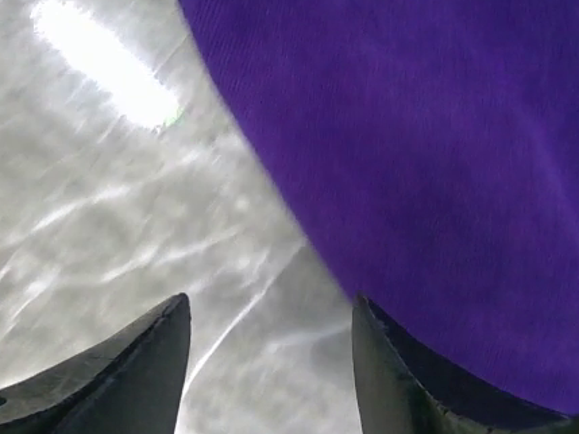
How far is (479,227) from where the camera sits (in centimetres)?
17.9

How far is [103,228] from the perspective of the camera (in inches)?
7.57

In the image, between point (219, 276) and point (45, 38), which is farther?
point (219, 276)

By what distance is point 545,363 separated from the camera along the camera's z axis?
193 millimetres

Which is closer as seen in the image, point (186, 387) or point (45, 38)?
point (45, 38)

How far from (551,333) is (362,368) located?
0.100 meters

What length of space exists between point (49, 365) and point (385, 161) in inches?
6.11

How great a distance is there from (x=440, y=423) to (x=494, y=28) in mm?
137

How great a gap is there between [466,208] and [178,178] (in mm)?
99

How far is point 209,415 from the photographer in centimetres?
21.7

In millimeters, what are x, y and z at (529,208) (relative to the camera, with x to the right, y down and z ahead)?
(80, -3, 176)

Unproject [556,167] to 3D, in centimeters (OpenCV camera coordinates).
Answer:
(8.8, -1.6, 17.4)

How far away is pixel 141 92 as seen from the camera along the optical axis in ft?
0.581

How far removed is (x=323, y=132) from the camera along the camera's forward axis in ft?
0.576

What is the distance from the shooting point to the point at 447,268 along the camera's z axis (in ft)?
0.605

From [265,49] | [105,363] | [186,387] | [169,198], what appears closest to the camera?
[105,363]

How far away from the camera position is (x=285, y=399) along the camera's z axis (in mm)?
213

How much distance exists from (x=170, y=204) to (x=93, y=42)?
0.058 metres

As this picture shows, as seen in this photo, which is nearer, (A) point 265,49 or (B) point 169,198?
(A) point 265,49

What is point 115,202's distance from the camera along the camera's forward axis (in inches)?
7.45

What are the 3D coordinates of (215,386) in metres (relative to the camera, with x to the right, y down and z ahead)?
(-0.030, 0.069, 0.212)

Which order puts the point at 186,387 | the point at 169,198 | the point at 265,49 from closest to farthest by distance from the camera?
the point at 265,49 < the point at 169,198 < the point at 186,387

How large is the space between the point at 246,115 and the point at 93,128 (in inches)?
2.07
